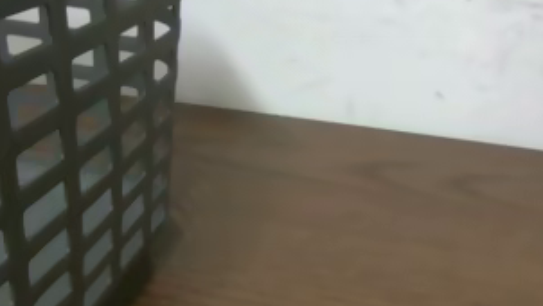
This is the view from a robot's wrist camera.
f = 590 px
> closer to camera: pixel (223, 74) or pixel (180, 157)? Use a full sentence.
Looking at pixel (223, 74) and pixel (180, 157), the camera sits closer to pixel (180, 157).
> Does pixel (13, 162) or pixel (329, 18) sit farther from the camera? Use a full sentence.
In terms of distance to the camera, between pixel (13, 162) and pixel (329, 18) the larger belongs to pixel (329, 18).
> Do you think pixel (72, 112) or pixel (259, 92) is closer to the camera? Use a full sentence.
Measured from the camera, the closer of pixel (72, 112) and pixel (259, 92) is pixel (72, 112).
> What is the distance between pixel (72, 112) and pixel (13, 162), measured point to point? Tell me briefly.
Straight-line distance, pixel (72, 112) to pixel (13, 162): 36 mm.
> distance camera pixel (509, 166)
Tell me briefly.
The depth at pixel (509, 166) is 542 mm.
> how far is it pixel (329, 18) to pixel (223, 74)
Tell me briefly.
Going straight from pixel (329, 18) to pixel (223, 74) covers 124 mm.
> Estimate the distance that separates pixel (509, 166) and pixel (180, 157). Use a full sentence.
The actual distance between pixel (509, 166) and pixel (180, 157) is close to 309 mm.
